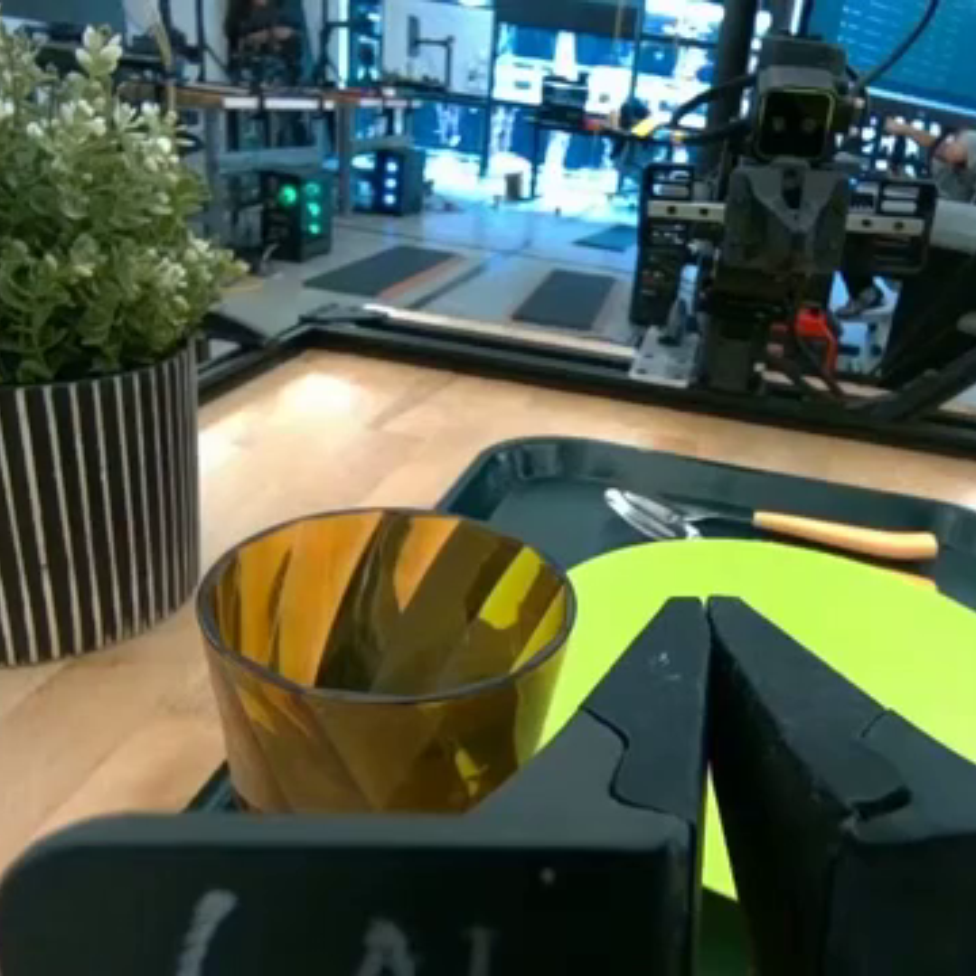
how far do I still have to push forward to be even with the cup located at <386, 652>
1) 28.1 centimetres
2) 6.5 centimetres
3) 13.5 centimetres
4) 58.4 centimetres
3
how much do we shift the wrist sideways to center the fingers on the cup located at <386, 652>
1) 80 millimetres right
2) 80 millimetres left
2
